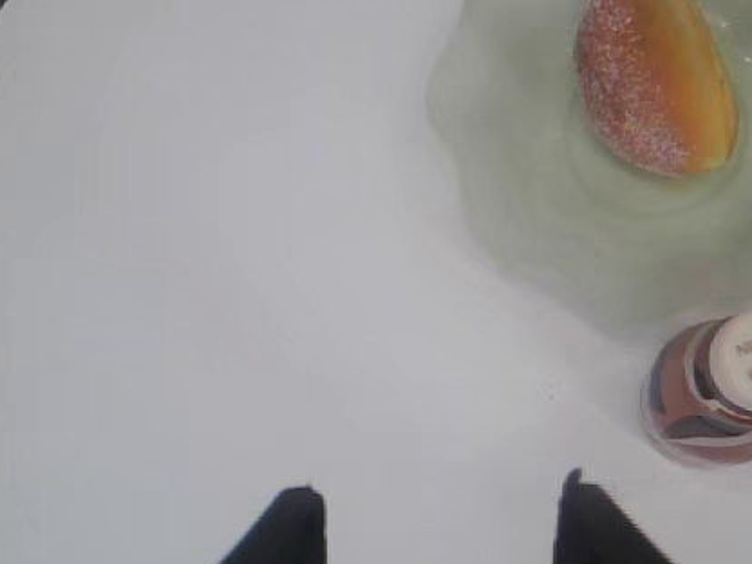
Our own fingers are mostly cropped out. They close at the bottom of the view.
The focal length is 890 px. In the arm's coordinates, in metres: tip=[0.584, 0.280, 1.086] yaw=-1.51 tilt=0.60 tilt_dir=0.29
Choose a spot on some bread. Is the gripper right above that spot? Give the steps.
Bread: at (651, 73)
Spot straight below the gripper: (531, 519)
Error right in the image ≈ 0.060 m
Error up in the image ≈ 0.198 m
Image right, in the arm's axes = (cos(yaw), sin(yaw)) = (cos(-1.51), sin(-1.51)) = (0.061, -0.998)
Image up, in the arm's axes = (-sin(yaw), cos(yaw)) = (0.998, 0.061)
Move = error right × image right + error up × image up = 0.060 × (0.061, -0.998) + 0.198 × (0.998, 0.061) = (0.201, -0.048) m
Goal = tip + move = (0.584, 0.280) + (0.201, -0.048) = (0.785, 0.232) m
Distance to move = √(0.201² + (-0.048)²) = 0.207 m
Lined up (within 0.02 m)? 0.207 ≥ 0.02, so no
